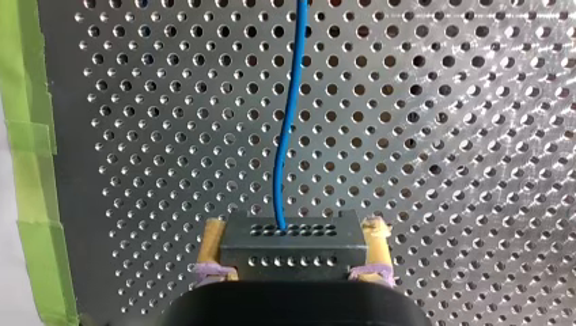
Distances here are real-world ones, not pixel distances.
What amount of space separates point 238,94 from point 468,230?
0.214 metres

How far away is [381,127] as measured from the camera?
31.0 cm

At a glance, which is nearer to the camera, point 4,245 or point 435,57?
point 435,57

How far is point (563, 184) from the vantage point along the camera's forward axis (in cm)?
30.9

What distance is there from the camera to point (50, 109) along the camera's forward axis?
13.15 inches

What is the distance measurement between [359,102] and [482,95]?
8.7 centimetres

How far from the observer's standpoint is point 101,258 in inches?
14.80

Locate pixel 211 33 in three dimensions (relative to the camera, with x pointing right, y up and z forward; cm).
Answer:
(-5.7, 10.4, 30.1)

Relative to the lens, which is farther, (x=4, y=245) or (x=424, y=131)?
(x=4, y=245)

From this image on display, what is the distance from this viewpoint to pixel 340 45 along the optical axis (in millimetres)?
294

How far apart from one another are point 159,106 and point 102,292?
0.632ft

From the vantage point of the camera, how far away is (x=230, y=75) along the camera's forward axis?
1.016 feet

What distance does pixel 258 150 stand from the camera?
0.326 meters

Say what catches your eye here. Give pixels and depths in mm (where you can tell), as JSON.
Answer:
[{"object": "perforated metal table", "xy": [440, 136], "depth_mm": 308}, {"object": "thin blue cable", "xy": [288, 116]}]

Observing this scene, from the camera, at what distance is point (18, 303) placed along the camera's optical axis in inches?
15.95

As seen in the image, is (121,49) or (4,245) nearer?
(121,49)

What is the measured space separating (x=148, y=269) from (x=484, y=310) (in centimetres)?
29.7

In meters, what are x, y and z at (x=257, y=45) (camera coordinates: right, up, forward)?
(-0.024, 0.095, 0.300)
